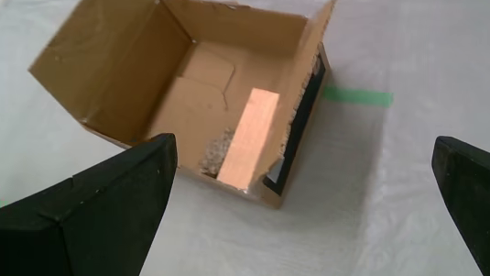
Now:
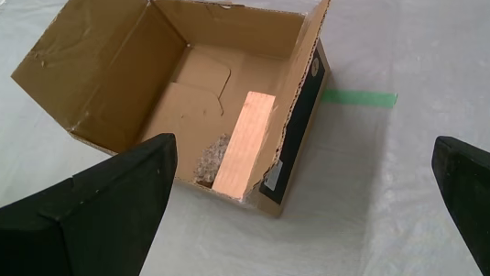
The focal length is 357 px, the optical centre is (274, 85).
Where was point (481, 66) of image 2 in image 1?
[473, 69]
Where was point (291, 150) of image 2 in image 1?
[293, 145]
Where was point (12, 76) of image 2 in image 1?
[28, 70]
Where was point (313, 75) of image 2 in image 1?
[315, 74]
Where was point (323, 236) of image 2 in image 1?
[321, 226]
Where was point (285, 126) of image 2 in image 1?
[289, 123]
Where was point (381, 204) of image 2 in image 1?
[376, 196]
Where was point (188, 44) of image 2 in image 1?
[193, 40]
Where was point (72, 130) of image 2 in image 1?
[84, 122]
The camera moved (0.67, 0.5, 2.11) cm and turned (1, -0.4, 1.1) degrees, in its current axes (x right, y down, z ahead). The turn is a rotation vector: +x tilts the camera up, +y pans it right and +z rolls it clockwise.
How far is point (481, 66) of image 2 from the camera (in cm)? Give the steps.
Match in image 1: (473, 69)
Lens distortion: small
Corrected for the turn = (473, 69) rotated by (-1, 0.4, -1.1) degrees = (476, 71)
Disparity in x = 476 - 481 = -5 px, too small to triangulate
Depth ≈ 41.5 cm
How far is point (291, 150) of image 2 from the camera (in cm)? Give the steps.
Match in image 1: (293, 145)
Lens distortion: small
Corrected for the turn = (293, 145) rotated by (-1, 0.4, -1.1) degrees = (297, 151)
Disparity in x = 297 - 291 = 6 px, too small to triangulate
Depth ≈ 38.6 cm
